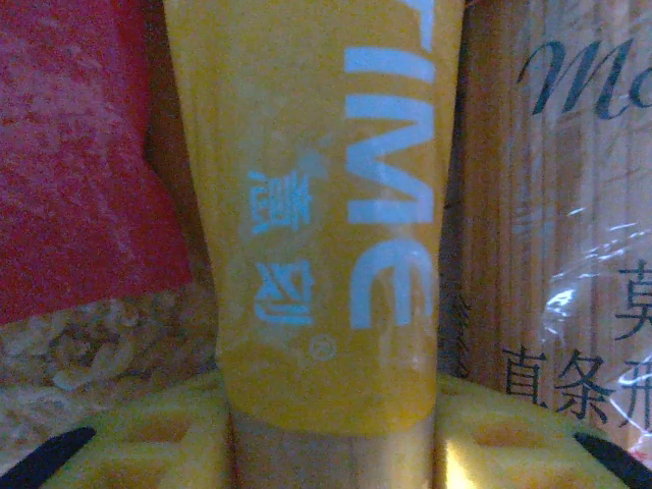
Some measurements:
If a tool sweeps the blue pack at 550,256 rightward in the camera image, does the blue pack at 550,256 get closer to the yellow pack at 326,204?
A. yes
B. no
B.
Which direction, right or left in the image, do you nudge the blue pack at 550,256 to move it farther from the yellow pack at 326,204?
A. right
B. left
A.
Cutting the print down the middle and keeping only the right piece, would you still have most of the red bag at 71,153?
A. yes
B. no
B.
